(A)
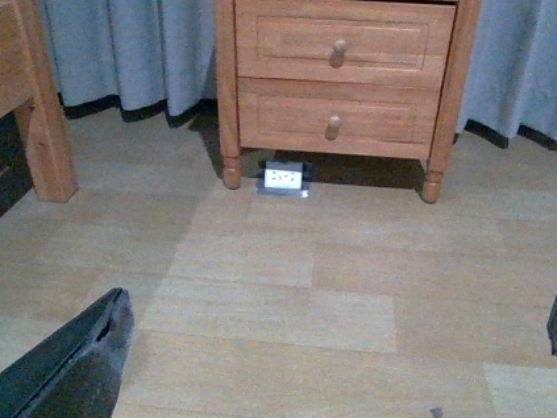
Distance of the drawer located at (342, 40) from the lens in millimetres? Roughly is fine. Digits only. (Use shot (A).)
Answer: 911
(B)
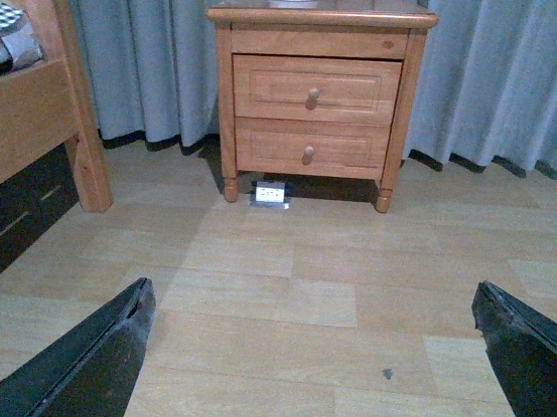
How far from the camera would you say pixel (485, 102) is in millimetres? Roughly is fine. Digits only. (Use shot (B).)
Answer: 1194
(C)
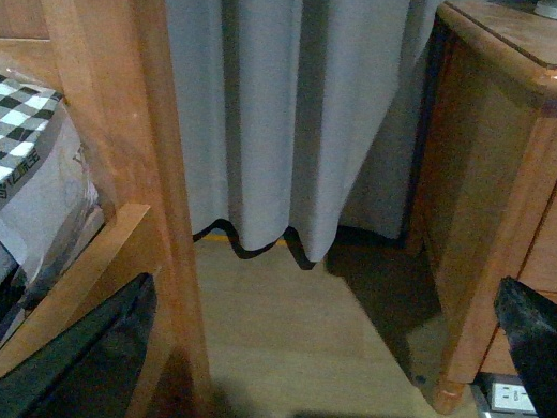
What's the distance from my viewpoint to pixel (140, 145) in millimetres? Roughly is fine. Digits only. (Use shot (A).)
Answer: 1305
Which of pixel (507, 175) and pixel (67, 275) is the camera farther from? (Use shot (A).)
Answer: pixel (507, 175)
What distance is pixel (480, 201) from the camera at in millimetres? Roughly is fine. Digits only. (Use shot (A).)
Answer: 1117
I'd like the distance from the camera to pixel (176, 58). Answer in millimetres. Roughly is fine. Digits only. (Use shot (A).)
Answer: 1257
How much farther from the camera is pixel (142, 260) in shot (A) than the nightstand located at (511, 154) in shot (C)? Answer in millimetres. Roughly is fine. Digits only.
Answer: 525
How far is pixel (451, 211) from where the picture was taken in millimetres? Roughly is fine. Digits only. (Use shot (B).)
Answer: 1134
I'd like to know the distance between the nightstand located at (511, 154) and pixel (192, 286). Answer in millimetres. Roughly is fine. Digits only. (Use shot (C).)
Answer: 355
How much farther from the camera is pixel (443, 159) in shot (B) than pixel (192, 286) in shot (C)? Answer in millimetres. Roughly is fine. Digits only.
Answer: 814
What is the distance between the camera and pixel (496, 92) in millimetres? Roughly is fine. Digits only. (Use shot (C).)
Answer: 465
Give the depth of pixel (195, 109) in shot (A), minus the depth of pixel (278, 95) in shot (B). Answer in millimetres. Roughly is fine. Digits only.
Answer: 548
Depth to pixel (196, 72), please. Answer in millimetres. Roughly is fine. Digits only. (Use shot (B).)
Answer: 1205
